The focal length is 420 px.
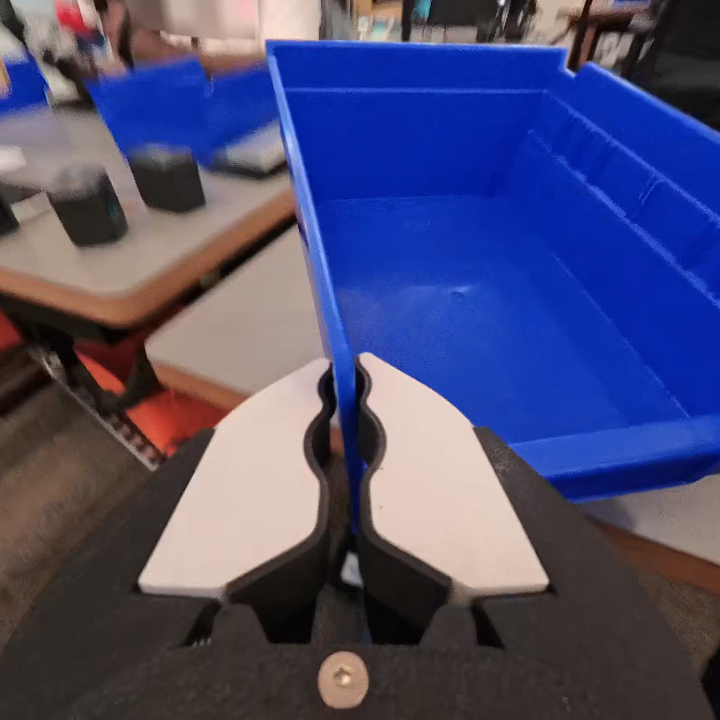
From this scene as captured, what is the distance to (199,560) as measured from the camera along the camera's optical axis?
6.3 cm

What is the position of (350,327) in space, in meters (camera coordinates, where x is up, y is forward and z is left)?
(0.018, 0.248, 0.006)

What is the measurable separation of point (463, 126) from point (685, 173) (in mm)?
158

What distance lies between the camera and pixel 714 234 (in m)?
0.218

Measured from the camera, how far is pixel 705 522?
0.233m

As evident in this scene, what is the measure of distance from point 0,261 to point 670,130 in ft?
1.912

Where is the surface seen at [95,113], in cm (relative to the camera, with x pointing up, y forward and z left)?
(56.5, 99.7, 61.7)

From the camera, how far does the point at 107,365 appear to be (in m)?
1.018

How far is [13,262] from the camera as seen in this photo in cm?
43.4

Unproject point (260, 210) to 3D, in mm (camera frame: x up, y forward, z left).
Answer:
(181, 526, 125)

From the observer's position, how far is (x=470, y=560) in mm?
65

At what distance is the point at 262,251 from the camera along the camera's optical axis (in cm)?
50.4

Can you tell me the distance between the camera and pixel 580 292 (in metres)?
0.290

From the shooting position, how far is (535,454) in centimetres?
13.3

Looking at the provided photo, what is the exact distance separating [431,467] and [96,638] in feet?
0.199

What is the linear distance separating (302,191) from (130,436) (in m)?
1.219
